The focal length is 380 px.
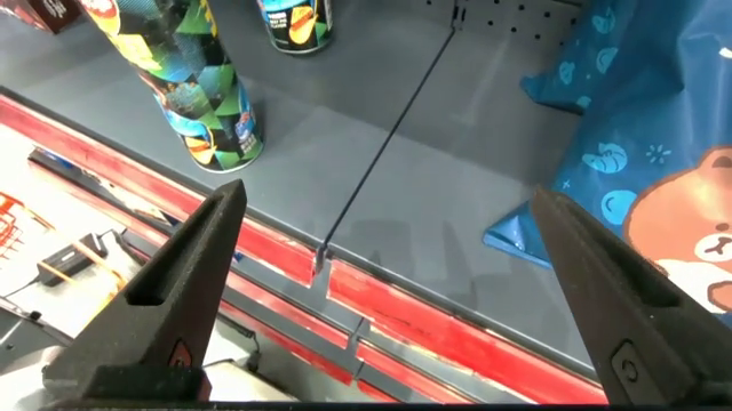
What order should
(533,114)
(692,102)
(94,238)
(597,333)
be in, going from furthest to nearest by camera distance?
1. (94,238)
2. (533,114)
3. (692,102)
4. (597,333)

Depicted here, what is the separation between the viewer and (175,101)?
9.58 inches

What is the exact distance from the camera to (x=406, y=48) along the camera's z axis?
0.39 m

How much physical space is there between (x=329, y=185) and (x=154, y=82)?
14.2cm

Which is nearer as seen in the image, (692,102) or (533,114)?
(692,102)

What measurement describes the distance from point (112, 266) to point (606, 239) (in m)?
1.43

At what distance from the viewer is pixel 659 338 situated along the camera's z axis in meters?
0.07

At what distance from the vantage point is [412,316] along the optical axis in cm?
27.5

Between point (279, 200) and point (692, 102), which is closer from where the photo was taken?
point (692, 102)

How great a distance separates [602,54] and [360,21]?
0.24m

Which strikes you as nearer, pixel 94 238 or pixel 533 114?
pixel 533 114

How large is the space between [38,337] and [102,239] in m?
1.09

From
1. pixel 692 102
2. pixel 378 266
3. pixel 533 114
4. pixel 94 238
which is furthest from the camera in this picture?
pixel 94 238

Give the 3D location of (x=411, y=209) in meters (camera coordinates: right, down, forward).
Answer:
(0.035, 0.004, 0.298)

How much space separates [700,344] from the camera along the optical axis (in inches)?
2.69

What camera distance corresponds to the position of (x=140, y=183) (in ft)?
1.12

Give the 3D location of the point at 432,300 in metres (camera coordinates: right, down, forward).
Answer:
(0.046, 0.069, 0.267)

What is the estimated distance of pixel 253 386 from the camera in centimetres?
92.6

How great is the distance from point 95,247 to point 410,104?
1.34 m

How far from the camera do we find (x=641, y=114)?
20.0 cm

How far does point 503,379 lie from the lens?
0.877 ft

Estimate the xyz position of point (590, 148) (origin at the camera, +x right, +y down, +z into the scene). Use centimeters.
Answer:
(13.2, -3.3, 22.3)

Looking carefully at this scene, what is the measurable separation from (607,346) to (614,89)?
0.630 feet
